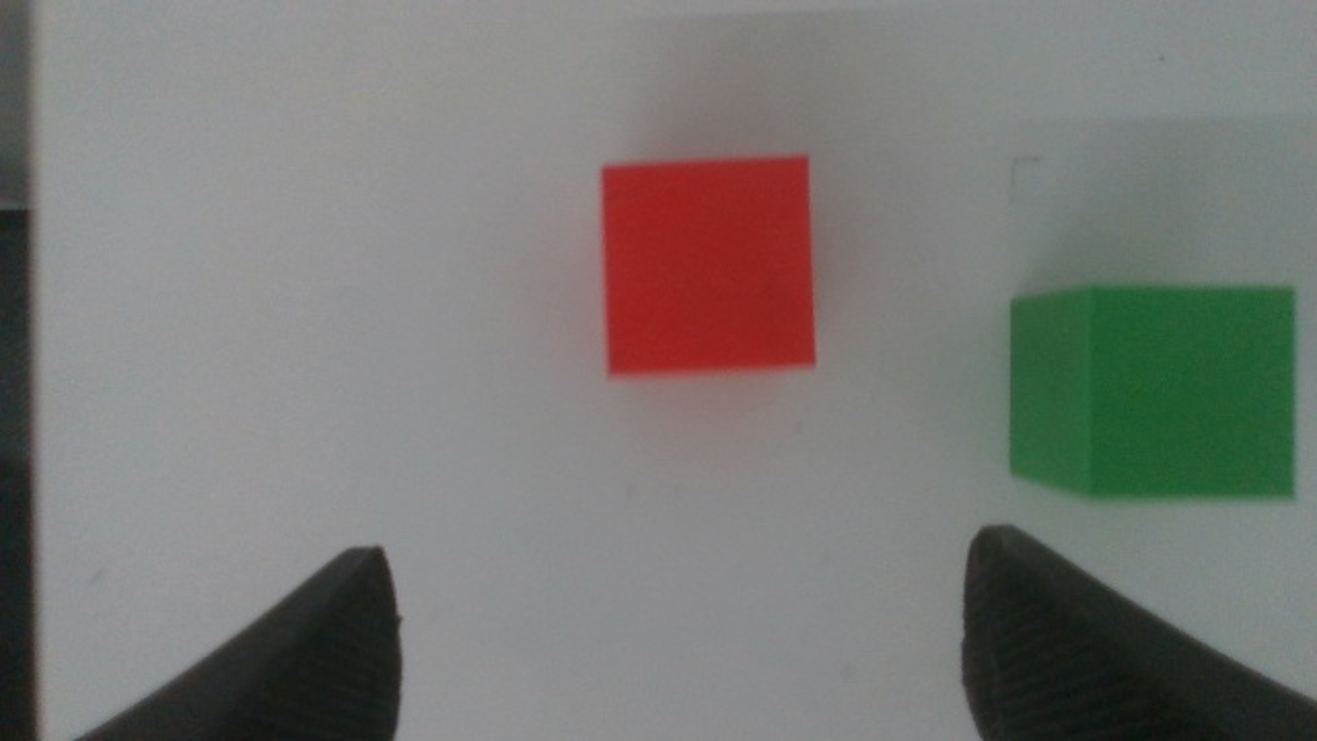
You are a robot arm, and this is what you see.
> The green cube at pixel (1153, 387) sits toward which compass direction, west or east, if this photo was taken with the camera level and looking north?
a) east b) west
a
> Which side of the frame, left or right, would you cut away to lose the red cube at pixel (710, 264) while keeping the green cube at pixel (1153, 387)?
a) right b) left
b
